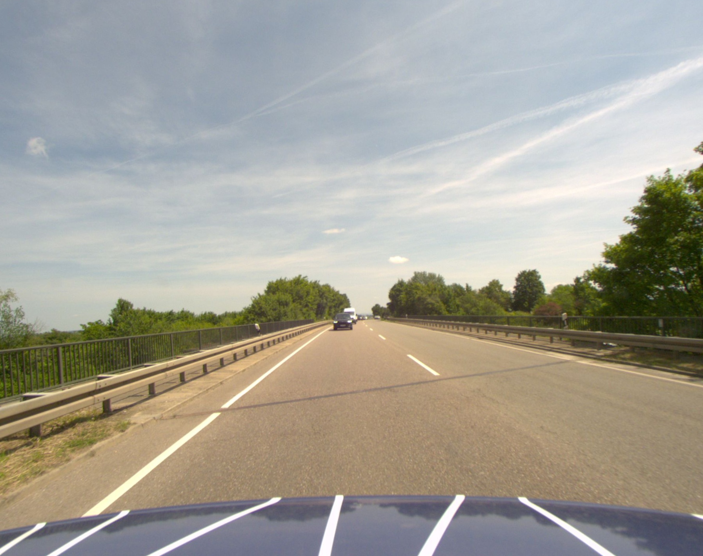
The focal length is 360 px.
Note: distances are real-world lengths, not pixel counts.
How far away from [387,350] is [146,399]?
11.5m

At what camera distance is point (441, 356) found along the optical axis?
1421cm

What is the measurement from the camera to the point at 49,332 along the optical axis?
3849 cm

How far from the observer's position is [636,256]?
1572 cm

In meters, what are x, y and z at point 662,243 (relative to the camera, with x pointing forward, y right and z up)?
(13.11, 10.86, 1.14)

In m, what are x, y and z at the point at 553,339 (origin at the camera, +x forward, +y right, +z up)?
(13.40, 7.47, -2.35)

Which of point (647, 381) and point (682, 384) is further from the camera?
point (647, 381)

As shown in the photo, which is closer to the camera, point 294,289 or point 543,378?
point 543,378

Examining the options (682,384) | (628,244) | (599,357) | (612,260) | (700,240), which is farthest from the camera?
(612,260)

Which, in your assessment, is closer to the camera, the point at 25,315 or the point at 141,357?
the point at 141,357

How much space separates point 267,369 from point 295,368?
969 mm

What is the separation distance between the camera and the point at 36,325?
3506 cm

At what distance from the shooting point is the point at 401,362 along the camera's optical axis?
12692 millimetres

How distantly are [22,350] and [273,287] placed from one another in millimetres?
32650

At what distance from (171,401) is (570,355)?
1309 centimetres

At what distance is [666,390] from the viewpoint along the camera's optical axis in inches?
298

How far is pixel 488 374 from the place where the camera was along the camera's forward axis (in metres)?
9.99

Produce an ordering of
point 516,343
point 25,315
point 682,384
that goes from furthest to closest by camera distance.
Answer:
point 25,315 > point 516,343 > point 682,384

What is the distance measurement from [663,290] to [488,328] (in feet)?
33.9

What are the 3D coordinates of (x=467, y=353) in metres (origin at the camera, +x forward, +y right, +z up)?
(15.06, 4.89, -3.24)

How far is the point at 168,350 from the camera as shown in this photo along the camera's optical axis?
11.6 metres

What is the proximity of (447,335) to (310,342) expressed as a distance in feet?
36.6

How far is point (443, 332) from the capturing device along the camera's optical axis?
1155 inches
